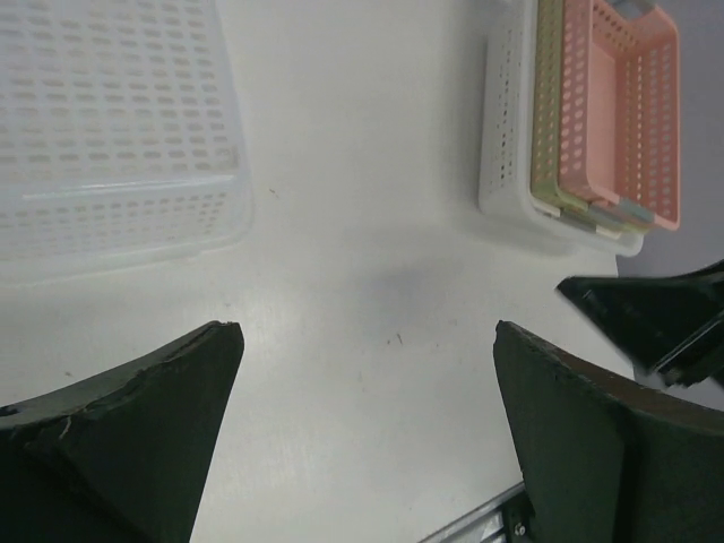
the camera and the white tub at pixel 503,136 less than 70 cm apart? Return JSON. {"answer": true}
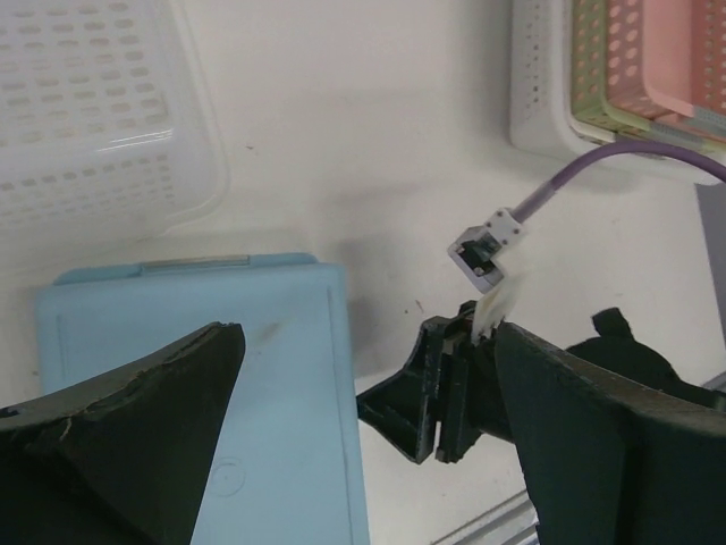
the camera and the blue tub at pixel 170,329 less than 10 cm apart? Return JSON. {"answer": false}
